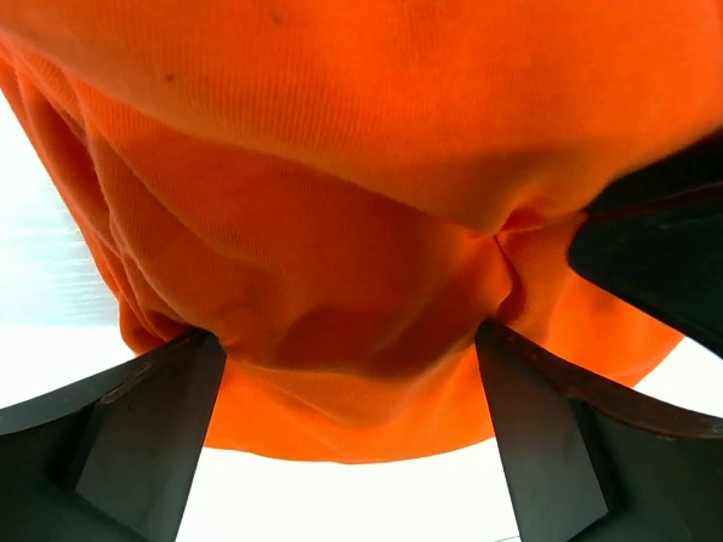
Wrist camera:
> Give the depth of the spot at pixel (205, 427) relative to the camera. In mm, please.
135 mm
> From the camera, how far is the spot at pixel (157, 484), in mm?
105 mm
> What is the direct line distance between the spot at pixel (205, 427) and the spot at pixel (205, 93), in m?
0.099 m
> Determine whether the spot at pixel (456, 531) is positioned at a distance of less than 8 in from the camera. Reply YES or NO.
NO
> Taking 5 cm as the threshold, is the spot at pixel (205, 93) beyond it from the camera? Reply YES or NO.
YES
